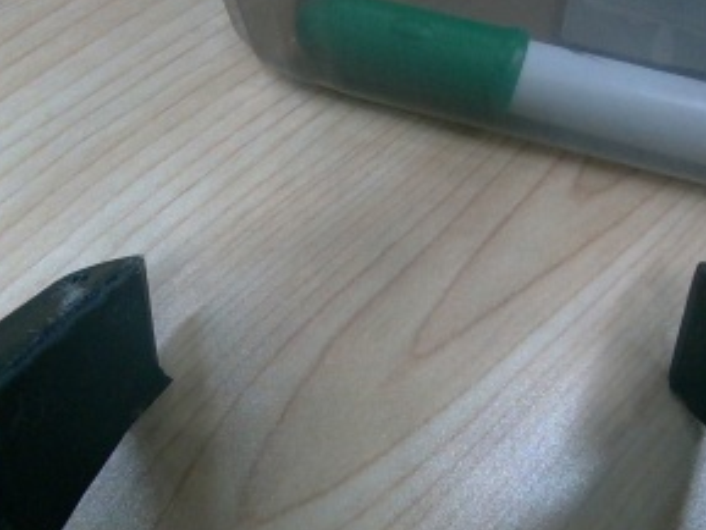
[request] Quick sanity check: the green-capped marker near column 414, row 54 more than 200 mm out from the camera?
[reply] No
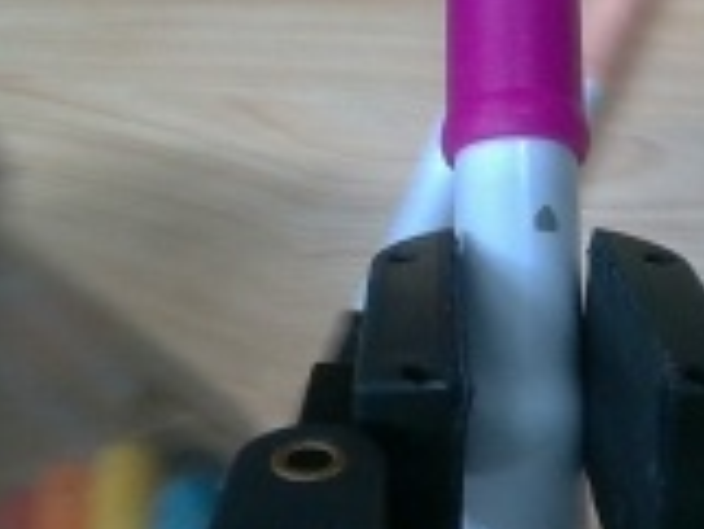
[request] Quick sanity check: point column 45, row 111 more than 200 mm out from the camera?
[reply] Yes
